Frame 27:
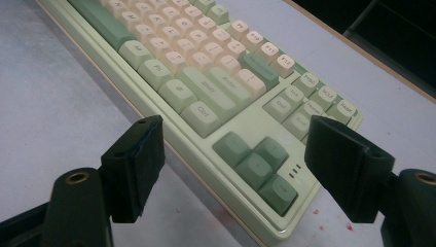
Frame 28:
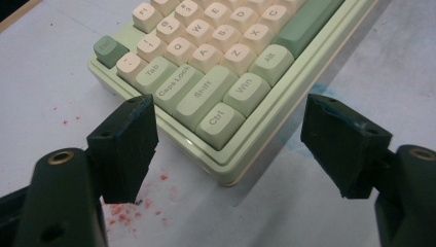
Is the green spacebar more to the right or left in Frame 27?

left

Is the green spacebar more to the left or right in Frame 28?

right

